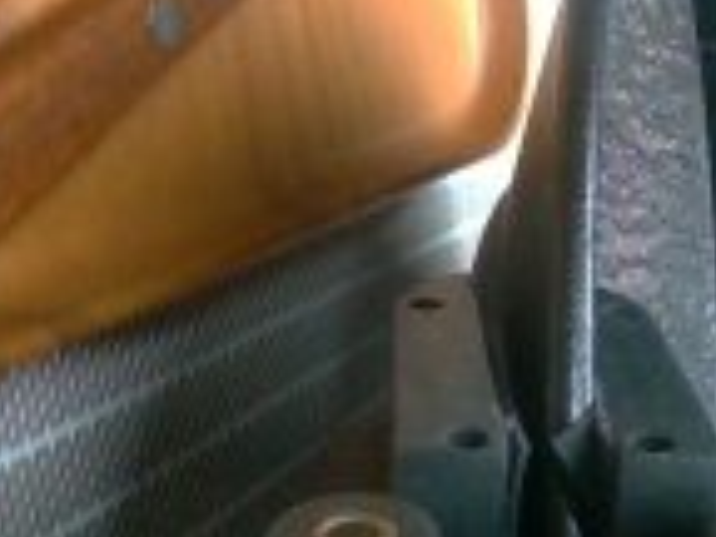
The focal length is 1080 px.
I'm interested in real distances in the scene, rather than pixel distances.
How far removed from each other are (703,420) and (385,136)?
14.1 cm

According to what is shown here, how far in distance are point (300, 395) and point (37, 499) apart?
0.064m

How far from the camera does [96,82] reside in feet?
0.442

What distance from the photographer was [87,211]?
0.484ft

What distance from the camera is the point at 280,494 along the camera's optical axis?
18.9cm

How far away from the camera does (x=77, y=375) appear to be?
14.8 cm

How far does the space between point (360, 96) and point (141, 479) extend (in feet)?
0.289

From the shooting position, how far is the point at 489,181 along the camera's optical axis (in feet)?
0.898

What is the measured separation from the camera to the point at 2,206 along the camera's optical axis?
121 mm

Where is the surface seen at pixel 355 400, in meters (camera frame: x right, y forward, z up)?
(0.000, 0.214, -0.026)

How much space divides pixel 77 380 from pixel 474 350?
0.226 feet

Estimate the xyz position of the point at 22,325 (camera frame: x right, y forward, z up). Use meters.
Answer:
(-0.038, 0.125, -0.007)

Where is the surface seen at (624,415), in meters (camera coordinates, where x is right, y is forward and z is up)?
(0.021, 0.084, -0.012)

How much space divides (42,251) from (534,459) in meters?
0.075

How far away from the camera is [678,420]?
83 mm

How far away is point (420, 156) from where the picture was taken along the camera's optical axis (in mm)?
225

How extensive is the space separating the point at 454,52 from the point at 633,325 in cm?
15.7

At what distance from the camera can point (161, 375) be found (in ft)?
0.536
